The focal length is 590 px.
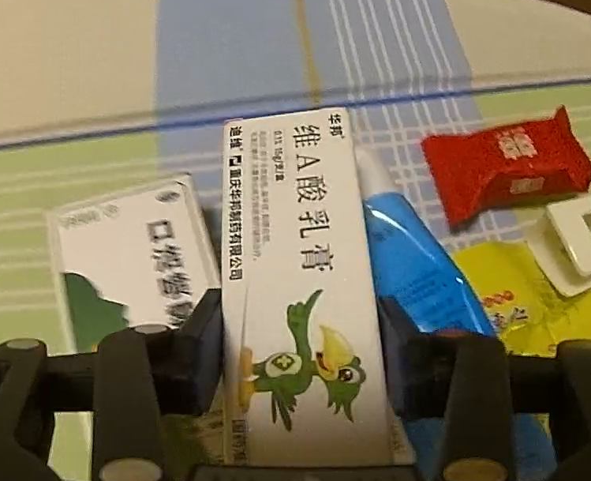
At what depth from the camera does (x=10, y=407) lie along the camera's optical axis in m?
0.076

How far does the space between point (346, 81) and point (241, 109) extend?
0.050 m

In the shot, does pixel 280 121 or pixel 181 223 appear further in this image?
pixel 181 223

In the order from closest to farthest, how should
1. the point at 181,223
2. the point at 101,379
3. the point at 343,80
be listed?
the point at 101,379 < the point at 181,223 < the point at 343,80

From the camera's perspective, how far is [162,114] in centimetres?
24.8

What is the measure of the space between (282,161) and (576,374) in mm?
101

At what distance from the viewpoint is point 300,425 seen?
12.6 centimetres

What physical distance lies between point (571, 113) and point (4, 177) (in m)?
0.266

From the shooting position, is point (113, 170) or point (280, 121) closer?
point (280, 121)

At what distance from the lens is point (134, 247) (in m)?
0.196

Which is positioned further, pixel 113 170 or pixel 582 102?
pixel 582 102

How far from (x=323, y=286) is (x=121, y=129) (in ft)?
0.468

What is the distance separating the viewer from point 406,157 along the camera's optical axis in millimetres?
248

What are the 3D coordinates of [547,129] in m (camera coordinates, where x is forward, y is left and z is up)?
(0.228, -0.106, 0.045)

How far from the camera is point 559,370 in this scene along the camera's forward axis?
0.300 ft

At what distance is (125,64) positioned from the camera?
0.841 ft

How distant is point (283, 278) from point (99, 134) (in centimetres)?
13.8

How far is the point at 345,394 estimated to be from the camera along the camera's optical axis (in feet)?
0.421

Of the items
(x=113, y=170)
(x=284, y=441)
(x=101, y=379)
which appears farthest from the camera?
(x=113, y=170)

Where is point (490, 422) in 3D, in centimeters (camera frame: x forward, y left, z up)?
(7.5, -2.6, -2.5)

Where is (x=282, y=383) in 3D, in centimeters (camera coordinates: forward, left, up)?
(13.1, 0.3, -3.2)

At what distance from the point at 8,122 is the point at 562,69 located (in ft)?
0.892

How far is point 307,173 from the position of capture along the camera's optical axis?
160 millimetres
